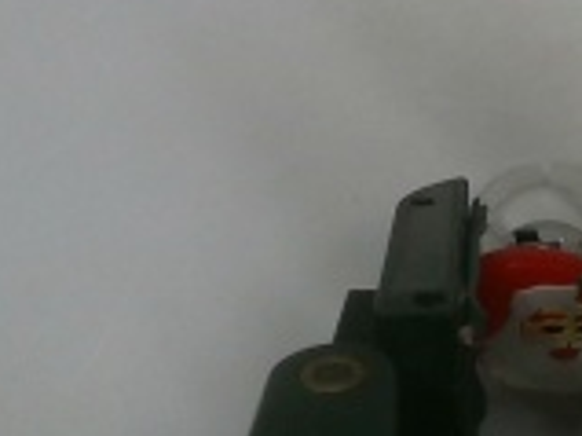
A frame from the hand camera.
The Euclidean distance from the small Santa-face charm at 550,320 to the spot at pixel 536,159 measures 1.8 inches.
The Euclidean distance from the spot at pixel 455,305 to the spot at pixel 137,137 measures 3.0 inches.
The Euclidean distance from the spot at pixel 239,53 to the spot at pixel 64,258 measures 1.7 inches.
